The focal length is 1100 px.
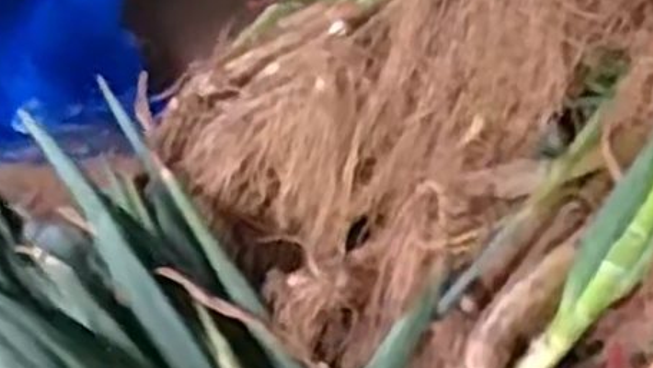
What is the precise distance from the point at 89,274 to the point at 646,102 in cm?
44.2

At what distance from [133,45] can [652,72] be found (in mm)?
761

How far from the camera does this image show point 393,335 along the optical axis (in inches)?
29.89

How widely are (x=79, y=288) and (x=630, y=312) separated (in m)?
0.411

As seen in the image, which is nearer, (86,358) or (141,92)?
(86,358)

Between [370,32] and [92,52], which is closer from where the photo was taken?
[370,32]

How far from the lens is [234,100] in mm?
987

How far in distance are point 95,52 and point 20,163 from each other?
17.7 centimetres

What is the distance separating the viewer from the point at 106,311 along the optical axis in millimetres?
831

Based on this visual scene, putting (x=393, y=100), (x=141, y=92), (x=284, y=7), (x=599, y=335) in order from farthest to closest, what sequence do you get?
(x=141, y=92) → (x=284, y=7) → (x=393, y=100) → (x=599, y=335)

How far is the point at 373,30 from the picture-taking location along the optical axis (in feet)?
3.011

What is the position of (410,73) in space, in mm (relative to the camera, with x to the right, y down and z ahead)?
(67, -88, 878)

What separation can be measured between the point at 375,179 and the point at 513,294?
17.6 centimetres

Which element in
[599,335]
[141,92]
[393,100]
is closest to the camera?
[599,335]

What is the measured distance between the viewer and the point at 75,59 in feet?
4.208

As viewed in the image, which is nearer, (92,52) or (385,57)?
(385,57)

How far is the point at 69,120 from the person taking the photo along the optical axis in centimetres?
123.4

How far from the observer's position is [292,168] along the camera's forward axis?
92.0cm

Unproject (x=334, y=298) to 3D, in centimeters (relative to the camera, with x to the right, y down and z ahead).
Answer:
(0.6, 8.5, 81.7)

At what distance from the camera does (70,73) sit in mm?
1281

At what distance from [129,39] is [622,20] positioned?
743mm

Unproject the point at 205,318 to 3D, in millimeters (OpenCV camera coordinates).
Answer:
(-91, 101, 823)

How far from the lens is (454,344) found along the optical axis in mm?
775
